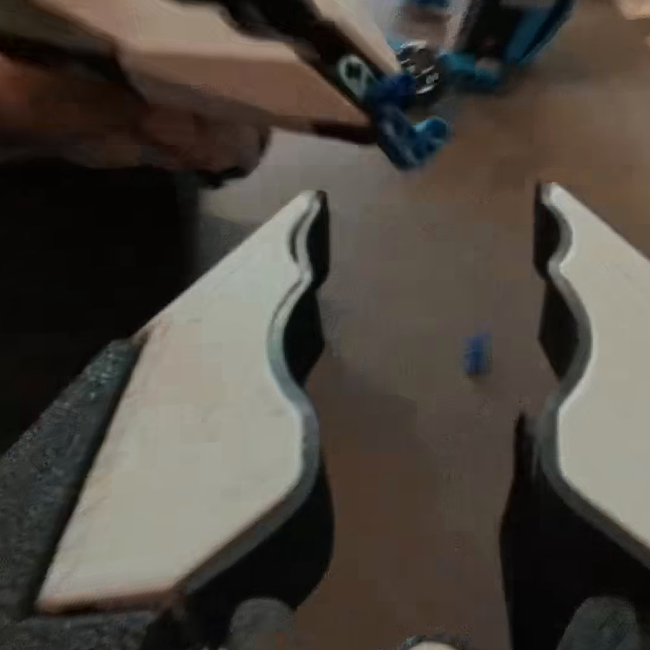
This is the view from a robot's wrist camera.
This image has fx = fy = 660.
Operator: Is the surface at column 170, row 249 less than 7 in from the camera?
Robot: no
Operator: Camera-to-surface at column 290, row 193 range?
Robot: The camera is 13.4 in from the surface at column 290, row 193.
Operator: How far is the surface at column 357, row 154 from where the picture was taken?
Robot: Maybe 13.9 in.
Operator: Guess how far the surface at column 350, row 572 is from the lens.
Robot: 9.5 in, roughly.
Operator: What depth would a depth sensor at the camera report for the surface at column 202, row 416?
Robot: About 3.4 in from the camera.
